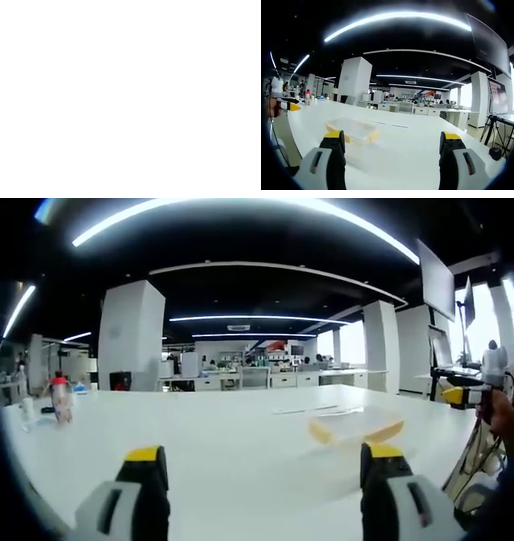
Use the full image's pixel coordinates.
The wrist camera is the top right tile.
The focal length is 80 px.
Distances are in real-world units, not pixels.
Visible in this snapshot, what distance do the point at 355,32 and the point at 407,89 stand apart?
4619 mm

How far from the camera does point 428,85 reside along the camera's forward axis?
5.545 metres

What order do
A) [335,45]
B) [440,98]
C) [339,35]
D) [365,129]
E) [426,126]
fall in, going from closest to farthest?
[365,129], [426,126], [339,35], [335,45], [440,98]

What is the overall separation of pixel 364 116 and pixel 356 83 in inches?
101.52

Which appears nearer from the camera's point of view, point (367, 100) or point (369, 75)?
point (367, 100)

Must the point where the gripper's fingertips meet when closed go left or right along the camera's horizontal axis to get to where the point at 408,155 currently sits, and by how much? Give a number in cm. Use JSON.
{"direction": "right", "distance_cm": 4.6}

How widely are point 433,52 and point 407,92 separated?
3.503m

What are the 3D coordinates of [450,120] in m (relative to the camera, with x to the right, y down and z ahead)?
(2.287, 0.940, 2.587)

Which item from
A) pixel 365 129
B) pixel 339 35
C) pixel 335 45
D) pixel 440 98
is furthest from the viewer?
pixel 440 98

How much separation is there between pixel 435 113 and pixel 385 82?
4145 mm

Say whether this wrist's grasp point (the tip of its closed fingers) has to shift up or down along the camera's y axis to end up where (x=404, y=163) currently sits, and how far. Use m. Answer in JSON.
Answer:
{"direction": "down", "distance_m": 0.145}

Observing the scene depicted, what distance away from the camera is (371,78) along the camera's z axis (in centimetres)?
562.1

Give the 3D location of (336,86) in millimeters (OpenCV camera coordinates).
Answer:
(-2601, -452, 3274)

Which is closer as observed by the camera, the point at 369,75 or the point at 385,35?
the point at 385,35

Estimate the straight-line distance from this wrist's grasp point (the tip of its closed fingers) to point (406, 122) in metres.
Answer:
0.612

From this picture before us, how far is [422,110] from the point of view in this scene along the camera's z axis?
7.622 feet

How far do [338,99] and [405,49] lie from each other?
339.4cm

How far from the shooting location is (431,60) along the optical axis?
308.0cm

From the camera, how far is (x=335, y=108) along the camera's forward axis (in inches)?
32.75

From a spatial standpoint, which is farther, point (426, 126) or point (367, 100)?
point (367, 100)

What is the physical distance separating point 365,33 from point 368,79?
2.199m

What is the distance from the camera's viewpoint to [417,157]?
0.716 feet

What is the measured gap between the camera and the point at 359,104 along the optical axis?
3220mm

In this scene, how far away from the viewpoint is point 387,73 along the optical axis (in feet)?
16.949

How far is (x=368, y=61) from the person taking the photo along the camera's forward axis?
3677 mm

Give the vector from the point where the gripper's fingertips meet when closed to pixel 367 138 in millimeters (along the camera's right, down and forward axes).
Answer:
(-80, 59, 73)

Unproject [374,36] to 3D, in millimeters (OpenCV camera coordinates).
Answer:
(-555, -1888, 2116)
